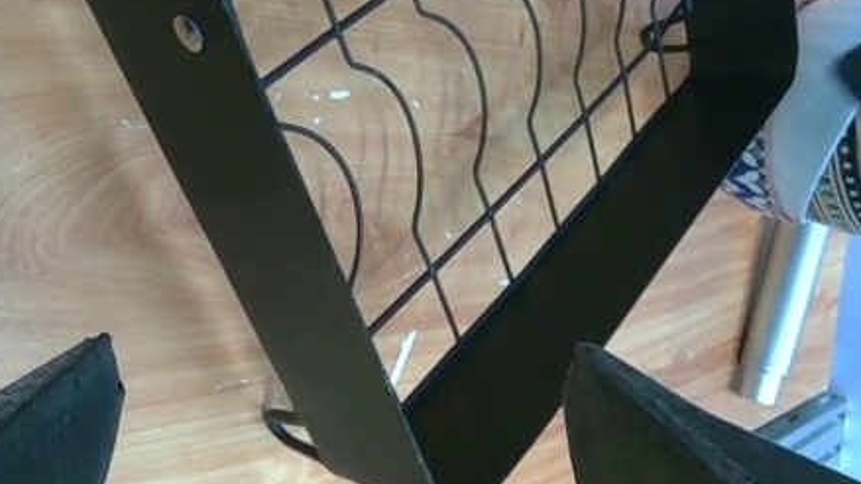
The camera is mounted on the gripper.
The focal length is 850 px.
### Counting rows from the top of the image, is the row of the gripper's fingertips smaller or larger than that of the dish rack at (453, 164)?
Larger.

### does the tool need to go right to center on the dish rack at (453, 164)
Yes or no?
Yes.

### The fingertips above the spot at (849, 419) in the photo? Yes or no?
Yes.

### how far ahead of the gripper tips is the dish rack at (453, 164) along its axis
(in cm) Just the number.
15.8

